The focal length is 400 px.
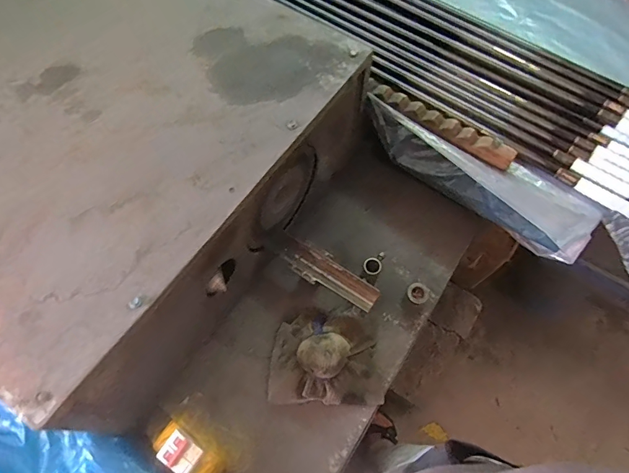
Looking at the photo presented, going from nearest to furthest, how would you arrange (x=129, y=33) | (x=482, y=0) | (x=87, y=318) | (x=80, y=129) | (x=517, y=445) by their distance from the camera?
(x=87, y=318) < (x=80, y=129) < (x=129, y=33) < (x=482, y=0) < (x=517, y=445)

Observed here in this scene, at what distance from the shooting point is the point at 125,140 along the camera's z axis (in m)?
0.476

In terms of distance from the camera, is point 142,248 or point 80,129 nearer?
point 142,248

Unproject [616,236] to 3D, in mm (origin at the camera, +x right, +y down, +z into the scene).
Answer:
(359, 1, 460)

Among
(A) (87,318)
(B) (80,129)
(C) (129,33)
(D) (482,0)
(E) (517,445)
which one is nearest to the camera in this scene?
(A) (87,318)

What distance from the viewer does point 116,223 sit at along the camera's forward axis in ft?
1.409

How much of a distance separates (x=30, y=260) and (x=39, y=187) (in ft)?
0.276

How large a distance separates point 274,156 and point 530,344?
105.8cm

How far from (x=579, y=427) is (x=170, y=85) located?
1.309 metres

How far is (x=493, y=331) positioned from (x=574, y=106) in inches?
31.48

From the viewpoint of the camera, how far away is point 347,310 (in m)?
0.605

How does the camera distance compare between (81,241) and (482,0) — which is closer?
(81,241)

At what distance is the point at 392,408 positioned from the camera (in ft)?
4.000

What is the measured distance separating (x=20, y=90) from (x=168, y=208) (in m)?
0.256

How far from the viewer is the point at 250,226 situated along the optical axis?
54.3 centimetres

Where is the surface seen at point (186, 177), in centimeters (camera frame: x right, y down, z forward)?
(-14.4, -6.7, 46.0)

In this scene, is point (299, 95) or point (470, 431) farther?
point (470, 431)

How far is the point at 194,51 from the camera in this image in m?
0.533

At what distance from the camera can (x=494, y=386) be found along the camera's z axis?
1.204m

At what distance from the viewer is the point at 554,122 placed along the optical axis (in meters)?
0.594

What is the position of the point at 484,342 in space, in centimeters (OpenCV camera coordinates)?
(53.5, 33.2, 122.3)

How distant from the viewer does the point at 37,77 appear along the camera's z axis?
20.16 inches

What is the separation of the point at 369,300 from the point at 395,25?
1.532ft
